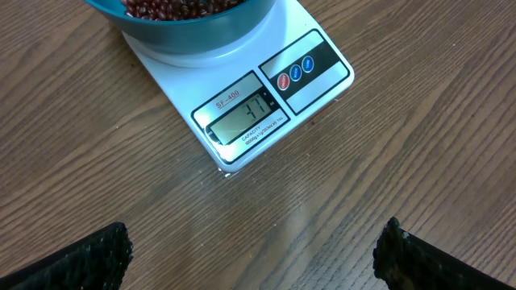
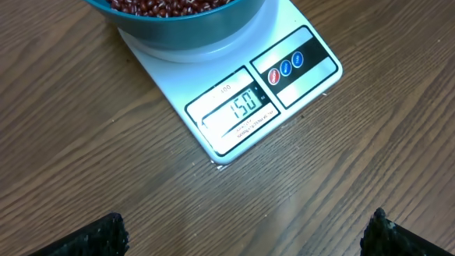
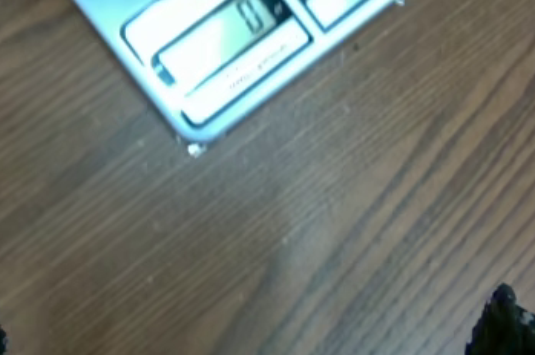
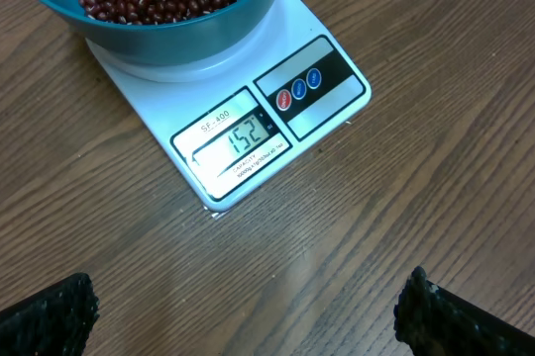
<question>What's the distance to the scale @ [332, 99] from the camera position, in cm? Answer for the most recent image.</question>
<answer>About 23.7 centimeters.</answer>
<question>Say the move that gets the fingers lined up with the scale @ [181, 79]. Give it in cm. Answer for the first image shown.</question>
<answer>Left 6.6 centimeters / up 2.4 centimeters.</answer>
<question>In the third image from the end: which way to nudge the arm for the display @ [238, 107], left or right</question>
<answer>Left.</answer>
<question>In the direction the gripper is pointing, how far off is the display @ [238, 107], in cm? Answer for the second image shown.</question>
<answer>About 14.5 centimeters.</answer>
